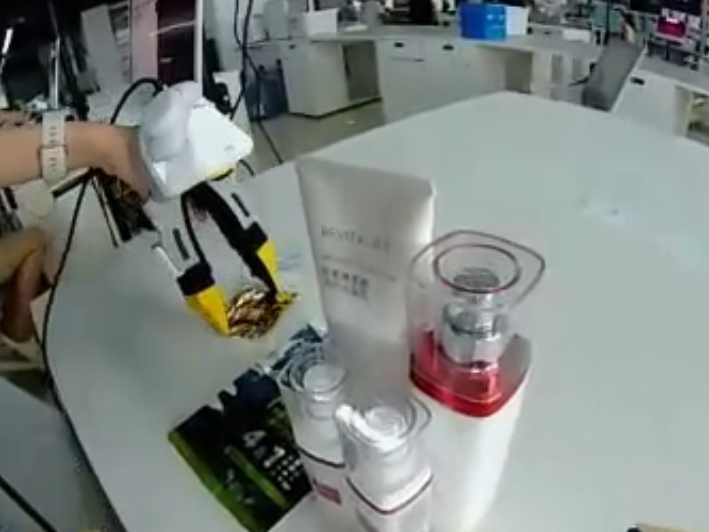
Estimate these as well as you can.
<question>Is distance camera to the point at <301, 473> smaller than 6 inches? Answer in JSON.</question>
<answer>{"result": false}</answer>
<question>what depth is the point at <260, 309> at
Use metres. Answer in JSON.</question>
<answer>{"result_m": 0.387}</answer>
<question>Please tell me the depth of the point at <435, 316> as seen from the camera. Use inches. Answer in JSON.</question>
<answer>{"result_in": 5.5}</answer>
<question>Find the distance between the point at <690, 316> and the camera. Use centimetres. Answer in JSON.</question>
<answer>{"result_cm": 32.7}</answer>
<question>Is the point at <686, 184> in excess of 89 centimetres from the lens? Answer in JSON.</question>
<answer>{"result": false}</answer>
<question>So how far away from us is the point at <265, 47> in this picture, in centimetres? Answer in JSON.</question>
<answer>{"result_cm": 354.8}</answer>
